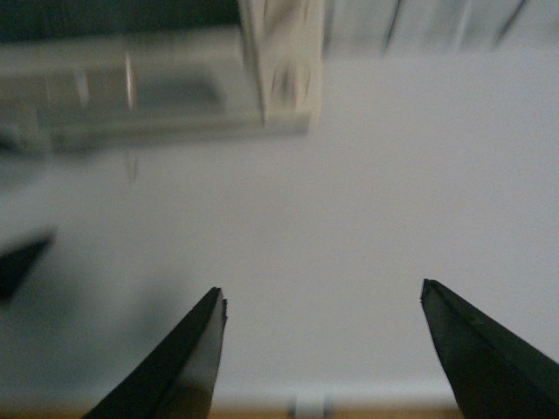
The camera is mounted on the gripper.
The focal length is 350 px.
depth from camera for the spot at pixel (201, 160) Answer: 0.367 m
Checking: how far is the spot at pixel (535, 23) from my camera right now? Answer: 0.435 m
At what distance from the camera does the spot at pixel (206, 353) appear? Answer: 0.084 m
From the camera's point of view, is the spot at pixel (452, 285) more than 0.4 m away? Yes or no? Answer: No
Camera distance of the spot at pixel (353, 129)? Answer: 0.371 m
